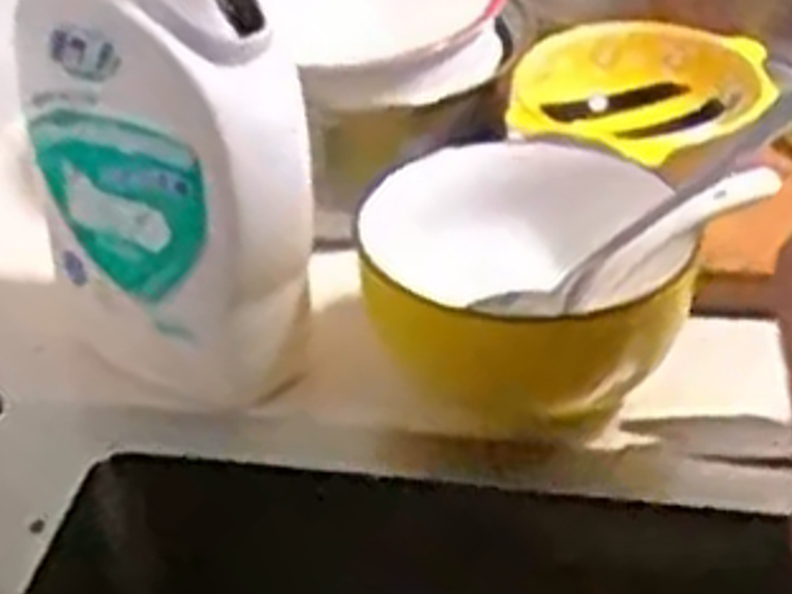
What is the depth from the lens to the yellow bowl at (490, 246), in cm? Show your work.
Edge pixels: (359, 281), (697, 281)
Actual size across the line of sight ≈ 11.7 cm
Size in pixels = 697 - 359 = 338 px
Focal length ≈ 1720 px
Depth = focal length × actual size / size in pixels = 1720 × 11.7 / 338 = 59.5 cm
